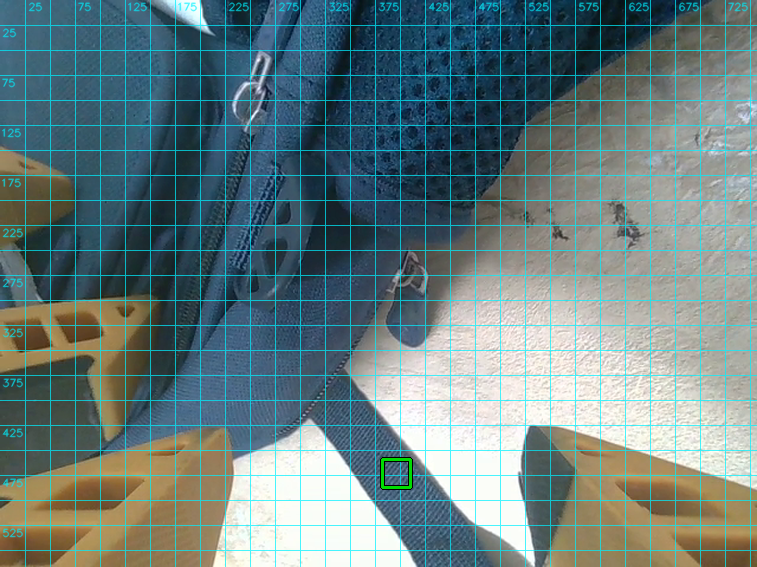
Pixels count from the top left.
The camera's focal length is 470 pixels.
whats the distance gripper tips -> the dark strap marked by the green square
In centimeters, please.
7.1

